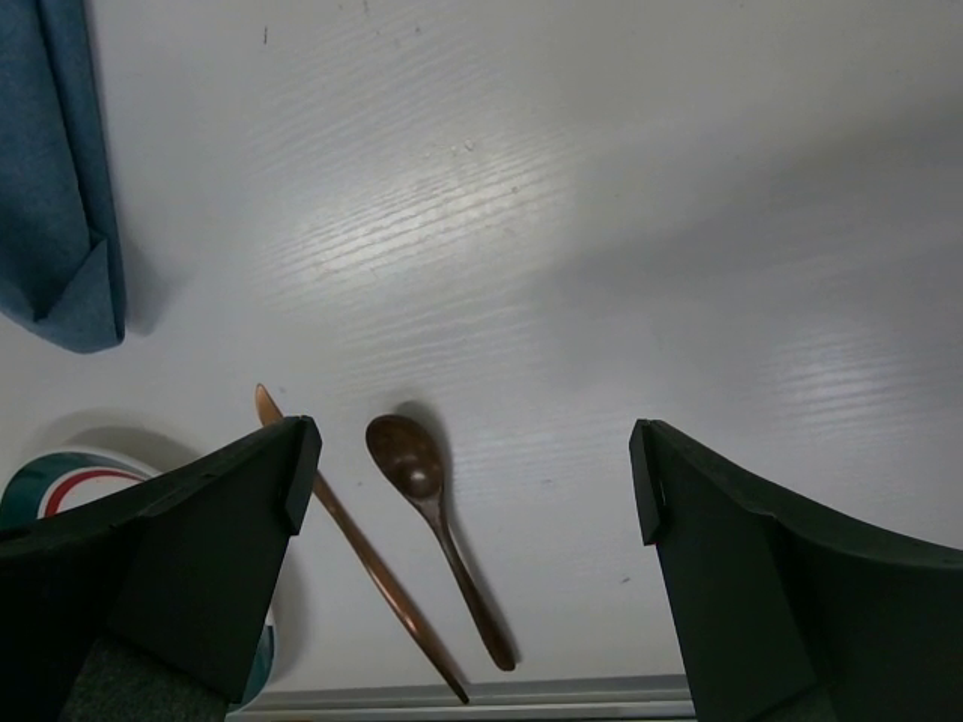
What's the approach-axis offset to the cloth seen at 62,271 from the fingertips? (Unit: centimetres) 12.5 centimetres.
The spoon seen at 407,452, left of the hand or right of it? Left.
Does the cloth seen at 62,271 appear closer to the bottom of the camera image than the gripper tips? No.
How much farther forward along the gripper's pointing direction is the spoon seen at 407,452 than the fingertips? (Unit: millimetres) 61 millimetres.
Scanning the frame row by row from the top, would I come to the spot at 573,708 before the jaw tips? No.
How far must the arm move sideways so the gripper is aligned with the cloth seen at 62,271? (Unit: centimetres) Left: 19.9 centimetres.
